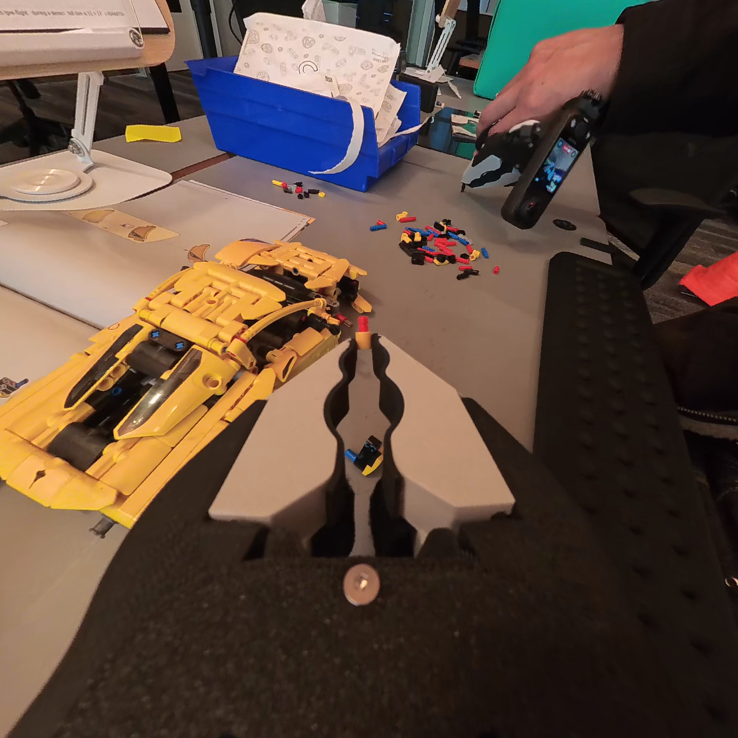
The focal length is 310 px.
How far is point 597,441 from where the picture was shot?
208 millimetres

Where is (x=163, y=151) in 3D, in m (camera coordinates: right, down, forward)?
(-0.317, -0.335, 0.477)

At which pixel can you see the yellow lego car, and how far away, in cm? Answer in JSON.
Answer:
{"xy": [167, 371], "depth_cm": 15.5}

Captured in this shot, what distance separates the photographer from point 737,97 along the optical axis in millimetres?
285

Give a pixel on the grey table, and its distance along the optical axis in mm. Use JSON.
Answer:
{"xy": [459, 331], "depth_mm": 292}

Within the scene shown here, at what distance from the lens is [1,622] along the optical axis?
13.6cm

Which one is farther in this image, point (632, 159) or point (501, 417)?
point (632, 159)

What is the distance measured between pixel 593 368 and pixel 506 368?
6.6 cm

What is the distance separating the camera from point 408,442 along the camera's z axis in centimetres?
8.1

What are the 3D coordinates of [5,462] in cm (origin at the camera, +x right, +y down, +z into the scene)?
(-15.4, 4.0, 13.1)

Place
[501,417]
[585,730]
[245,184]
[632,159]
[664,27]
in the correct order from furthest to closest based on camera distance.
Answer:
[632,159] → [245,184] → [664,27] → [501,417] → [585,730]

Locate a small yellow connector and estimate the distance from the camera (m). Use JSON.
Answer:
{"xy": [362, 341], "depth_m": 0.141}

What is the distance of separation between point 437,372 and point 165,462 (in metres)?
0.193

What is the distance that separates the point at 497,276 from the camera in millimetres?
359

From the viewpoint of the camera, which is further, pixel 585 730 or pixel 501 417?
pixel 501 417

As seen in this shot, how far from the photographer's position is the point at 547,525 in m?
0.062

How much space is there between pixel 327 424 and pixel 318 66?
615mm

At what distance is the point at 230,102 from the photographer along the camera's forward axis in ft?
1.435

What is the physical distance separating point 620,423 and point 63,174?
2.051ft

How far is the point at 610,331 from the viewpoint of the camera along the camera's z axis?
287 millimetres

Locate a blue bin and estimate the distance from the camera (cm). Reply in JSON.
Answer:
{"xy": [295, 127], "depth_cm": 42.8}
